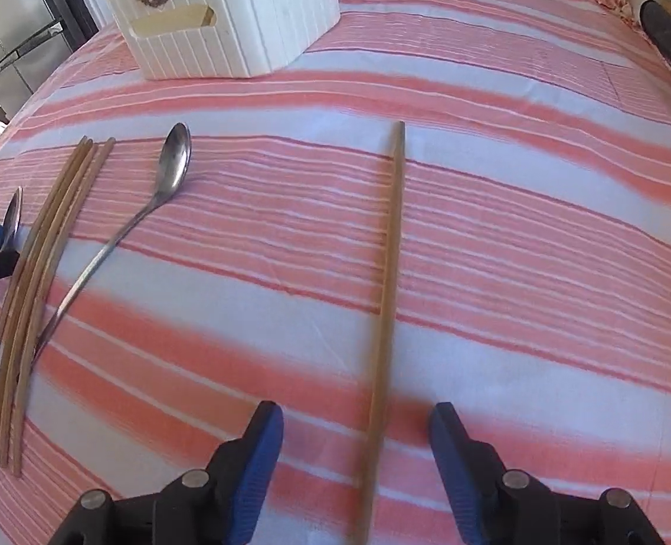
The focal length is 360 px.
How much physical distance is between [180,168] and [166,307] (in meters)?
0.072

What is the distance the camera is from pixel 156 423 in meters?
0.125

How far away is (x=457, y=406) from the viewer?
0.377 feet

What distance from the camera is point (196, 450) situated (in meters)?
0.118

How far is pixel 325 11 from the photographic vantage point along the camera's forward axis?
0.235m

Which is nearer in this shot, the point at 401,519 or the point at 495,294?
the point at 401,519

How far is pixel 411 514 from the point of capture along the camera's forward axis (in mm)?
99

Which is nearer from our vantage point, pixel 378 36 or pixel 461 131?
pixel 461 131

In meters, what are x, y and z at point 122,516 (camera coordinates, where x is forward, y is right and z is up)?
(0.061, -0.053, -0.056)

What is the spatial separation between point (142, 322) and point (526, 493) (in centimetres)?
15.8

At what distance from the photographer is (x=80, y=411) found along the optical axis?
5.10 inches

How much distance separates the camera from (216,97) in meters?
0.221

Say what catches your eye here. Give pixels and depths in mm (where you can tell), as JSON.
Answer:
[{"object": "single chopstick", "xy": [388, 354], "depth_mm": 128}, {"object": "steel fridge", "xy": [7, 23]}]

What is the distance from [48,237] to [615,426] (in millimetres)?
319

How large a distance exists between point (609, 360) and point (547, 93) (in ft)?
0.567

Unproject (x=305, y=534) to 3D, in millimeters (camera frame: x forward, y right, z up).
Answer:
(100, -11, -89)

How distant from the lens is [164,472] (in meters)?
0.115

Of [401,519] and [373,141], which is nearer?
[401,519]
